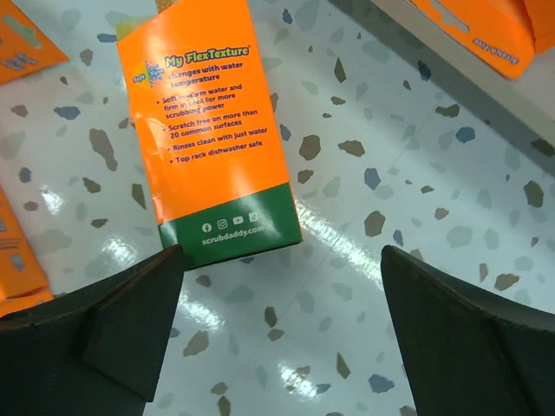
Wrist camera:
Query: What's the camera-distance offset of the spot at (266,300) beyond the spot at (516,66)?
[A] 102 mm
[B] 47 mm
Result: [B] 47 mm
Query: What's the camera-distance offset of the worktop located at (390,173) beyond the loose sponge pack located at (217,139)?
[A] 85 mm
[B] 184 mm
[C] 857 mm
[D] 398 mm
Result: [A] 85 mm
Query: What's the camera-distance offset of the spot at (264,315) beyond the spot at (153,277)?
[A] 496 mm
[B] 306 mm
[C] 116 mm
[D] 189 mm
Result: [C] 116 mm
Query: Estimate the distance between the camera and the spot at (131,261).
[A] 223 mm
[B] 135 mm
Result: [A] 223 mm
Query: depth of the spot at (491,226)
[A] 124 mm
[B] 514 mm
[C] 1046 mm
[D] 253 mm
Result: [D] 253 mm
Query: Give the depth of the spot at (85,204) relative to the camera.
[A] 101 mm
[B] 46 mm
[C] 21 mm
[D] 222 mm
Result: [D] 222 mm
